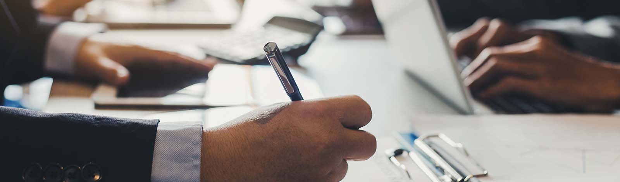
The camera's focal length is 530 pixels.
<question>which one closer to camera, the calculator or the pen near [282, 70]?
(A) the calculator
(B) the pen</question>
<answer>(B) the pen</answer>
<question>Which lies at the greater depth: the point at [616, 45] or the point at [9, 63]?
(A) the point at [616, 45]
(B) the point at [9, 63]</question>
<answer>(A) the point at [616, 45]</answer>
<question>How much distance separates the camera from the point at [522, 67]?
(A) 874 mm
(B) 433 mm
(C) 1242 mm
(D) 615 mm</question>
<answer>(D) 615 mm</answer>
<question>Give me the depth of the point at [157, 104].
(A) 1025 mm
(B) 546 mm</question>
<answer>(B) 546 mm</answer>
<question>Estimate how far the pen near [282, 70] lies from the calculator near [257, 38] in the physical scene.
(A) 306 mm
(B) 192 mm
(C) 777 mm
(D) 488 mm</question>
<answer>(A) 306 mm</answer>
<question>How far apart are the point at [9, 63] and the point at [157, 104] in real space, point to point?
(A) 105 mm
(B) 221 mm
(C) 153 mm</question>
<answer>(B) 221 mm</answer>
